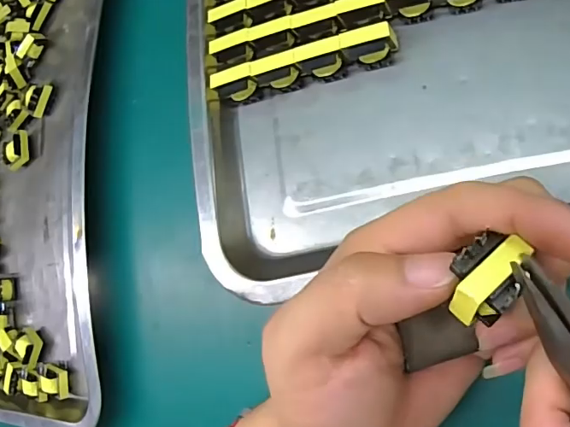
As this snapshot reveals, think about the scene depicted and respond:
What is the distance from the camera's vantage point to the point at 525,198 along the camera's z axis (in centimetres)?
13.0

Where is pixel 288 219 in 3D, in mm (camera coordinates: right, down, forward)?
(2, 3, 277)

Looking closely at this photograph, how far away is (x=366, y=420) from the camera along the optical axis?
0.16 meters

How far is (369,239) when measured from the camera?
0.17m

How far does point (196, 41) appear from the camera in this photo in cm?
29.3

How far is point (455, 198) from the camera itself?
145 millimetres

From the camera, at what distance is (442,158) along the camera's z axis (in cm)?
24.4

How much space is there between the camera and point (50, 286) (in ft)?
1.19

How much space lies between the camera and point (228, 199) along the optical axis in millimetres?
292

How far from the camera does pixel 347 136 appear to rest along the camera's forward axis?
0.27 m
